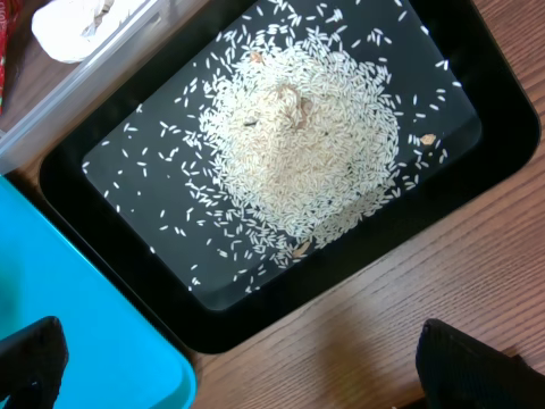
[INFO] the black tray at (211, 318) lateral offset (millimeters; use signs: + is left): +24
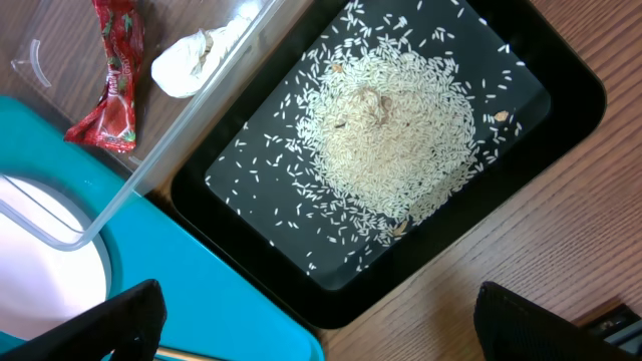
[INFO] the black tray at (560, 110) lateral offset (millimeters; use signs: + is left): -178
